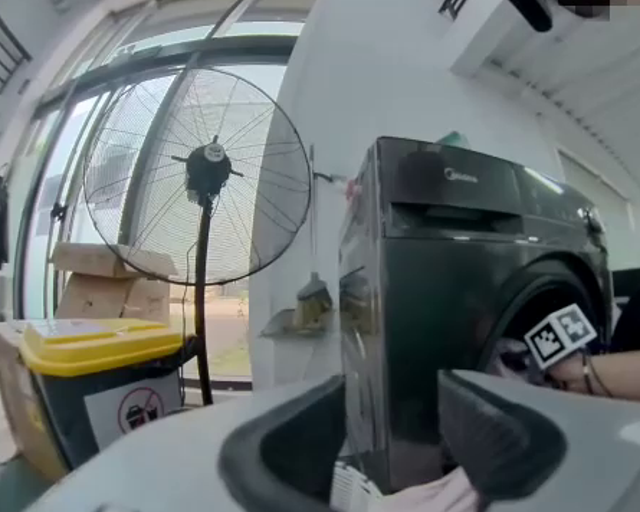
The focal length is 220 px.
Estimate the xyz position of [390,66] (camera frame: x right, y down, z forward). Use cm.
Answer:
(39.3, -132.4, 118.7)

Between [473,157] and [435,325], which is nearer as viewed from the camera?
[435,325]

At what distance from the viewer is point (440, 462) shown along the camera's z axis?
17.1 centimetres

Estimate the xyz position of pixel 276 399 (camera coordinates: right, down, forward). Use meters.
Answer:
(-0.018, 0.052, 0.073)

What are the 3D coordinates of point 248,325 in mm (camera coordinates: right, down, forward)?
(-310, 287, 910)

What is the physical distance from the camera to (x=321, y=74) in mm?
1140

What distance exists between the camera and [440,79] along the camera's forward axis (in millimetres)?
1209

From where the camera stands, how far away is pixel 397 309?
203 millimetres

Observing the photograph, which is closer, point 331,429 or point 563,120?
point 331,429

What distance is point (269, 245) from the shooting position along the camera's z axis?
0.960 m

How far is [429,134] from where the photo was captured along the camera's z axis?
1.103m

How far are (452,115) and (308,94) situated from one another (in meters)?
0.946

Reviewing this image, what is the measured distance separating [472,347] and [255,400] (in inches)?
9.32

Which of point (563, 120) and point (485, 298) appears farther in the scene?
point (563, 120)

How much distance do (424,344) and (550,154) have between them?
250.6 centimetres

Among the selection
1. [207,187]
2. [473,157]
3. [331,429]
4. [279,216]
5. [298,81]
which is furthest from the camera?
[298,81]

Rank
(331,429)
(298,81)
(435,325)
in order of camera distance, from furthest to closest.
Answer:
(298,81), (435,325), (331,429)

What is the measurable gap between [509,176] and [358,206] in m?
0.235

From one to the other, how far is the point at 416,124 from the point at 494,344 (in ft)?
4.396

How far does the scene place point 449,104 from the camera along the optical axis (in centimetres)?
116.7

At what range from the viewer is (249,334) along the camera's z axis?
2.953 feet

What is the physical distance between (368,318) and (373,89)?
4.699ft

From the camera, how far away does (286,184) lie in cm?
100.7
